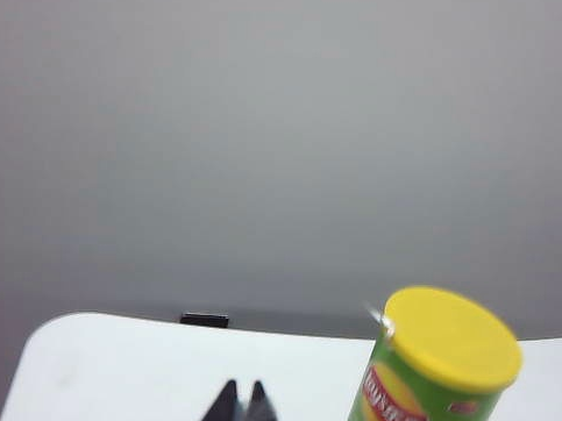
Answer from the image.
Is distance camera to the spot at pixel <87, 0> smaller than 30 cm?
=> Nope
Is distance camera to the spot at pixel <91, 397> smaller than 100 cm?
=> Yep
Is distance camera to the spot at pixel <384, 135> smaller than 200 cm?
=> Yep
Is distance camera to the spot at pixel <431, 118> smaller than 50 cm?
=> Nope
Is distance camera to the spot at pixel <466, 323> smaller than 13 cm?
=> Nope
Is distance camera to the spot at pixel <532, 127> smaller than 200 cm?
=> Yep
